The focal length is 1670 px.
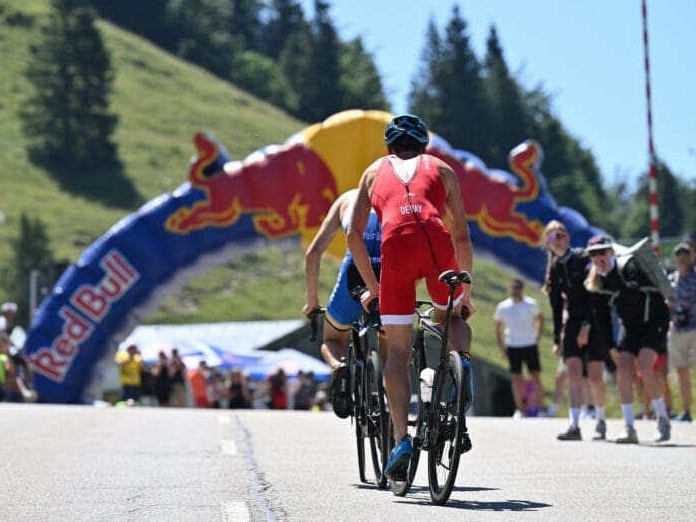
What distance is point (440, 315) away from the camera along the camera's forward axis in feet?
26.8

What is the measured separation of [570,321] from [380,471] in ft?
17.9

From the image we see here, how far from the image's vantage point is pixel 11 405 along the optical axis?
2075cm

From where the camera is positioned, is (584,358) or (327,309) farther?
(584,358)

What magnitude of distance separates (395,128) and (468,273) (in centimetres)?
92

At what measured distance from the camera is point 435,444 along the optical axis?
784 cm

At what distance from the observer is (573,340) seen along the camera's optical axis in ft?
45.7

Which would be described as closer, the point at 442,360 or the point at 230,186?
the point at 442,360

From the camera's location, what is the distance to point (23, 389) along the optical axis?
1003 inches

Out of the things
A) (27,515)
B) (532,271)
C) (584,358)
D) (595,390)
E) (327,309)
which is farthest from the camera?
(532,271)

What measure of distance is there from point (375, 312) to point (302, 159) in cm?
1847

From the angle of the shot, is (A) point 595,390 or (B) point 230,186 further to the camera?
(B) point 230,186

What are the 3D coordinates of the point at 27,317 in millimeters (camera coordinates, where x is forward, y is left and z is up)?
(72821, 14009, -2463)

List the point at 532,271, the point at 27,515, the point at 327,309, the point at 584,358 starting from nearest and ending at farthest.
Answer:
1. the point at 27,515
2. the point at 327,309
3. the point at 584,358
4. the point at 532,271

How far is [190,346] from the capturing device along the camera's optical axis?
40.1 meters

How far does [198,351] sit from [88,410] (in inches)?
742

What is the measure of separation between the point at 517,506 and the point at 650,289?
5.52 metres

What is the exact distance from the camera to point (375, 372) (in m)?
8.44

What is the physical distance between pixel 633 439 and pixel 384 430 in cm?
486

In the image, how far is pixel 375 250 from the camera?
29.5ft

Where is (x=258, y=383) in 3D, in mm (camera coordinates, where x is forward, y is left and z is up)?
(37032, 1980, -2729)

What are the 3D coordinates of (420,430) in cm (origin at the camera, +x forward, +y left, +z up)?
(801, -35, -82)

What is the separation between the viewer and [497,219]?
26545 mm
